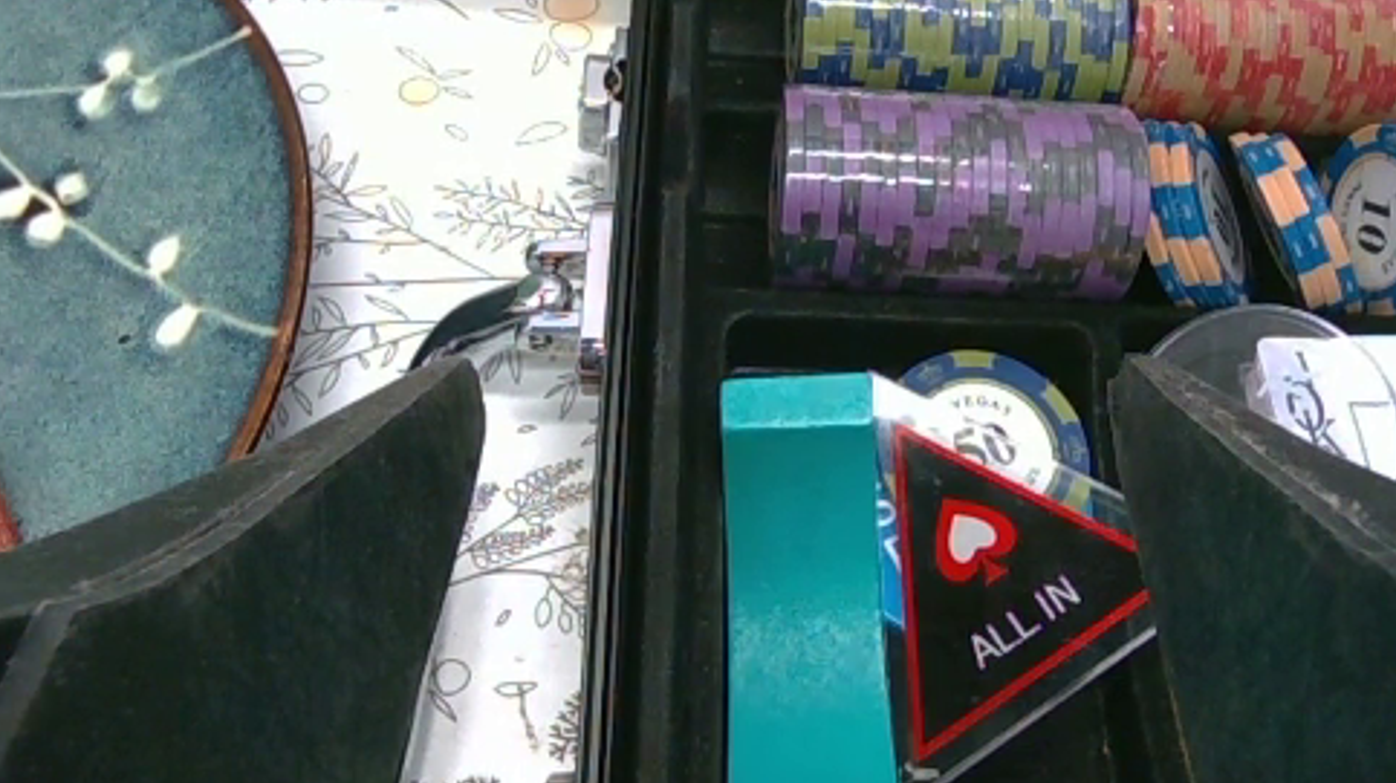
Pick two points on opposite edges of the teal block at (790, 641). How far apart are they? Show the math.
True size: about 2.4 cm
Endpoints: (730, 645), (880, 636)
Size in pixels = sqrt((880 - 730)^2 + (645 - 636)^2) = 150 px
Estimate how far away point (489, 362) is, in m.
0.214
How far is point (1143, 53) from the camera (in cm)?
22.8
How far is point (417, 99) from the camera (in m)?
0.249
